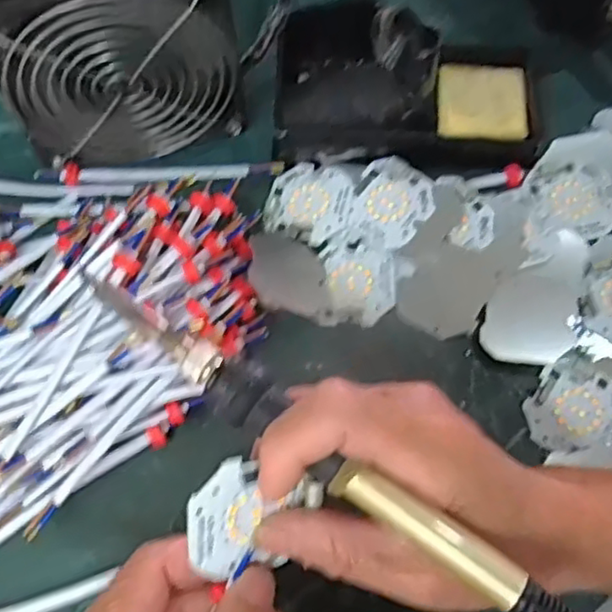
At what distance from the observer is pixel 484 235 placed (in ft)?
1.186

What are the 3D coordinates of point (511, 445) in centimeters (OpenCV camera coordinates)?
(10.3, 6.9, 32.9)

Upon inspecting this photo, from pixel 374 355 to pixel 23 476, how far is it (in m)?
0.180

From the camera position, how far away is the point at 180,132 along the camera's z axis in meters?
0.368

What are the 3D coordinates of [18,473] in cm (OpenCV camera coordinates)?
(-13.4, 7.8, 30.5)

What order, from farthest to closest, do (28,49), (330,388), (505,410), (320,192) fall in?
(320,192)
(505,410)
(28,49)
(330,388)

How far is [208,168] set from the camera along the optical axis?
384mm

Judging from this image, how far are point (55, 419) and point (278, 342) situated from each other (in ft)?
0.378

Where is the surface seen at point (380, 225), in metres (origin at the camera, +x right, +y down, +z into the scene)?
(0.041, -0.044, 0.360)

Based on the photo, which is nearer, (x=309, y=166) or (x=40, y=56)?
(x=40, y=56)

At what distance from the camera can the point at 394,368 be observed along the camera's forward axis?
34.2 cm

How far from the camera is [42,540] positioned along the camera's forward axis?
30.7 centimetres

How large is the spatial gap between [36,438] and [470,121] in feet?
0.948

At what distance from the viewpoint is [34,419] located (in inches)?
11.75

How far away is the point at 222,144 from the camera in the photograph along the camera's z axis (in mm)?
391

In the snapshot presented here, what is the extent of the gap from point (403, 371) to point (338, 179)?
116 mm

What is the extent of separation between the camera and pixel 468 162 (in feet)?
1.246

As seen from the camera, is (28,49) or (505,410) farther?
(505,410)

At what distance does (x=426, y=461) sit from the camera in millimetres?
202

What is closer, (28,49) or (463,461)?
(463,461)

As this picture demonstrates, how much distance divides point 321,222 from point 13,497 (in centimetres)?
20.7

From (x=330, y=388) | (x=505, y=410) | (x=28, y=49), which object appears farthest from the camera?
(x=505, y=410)
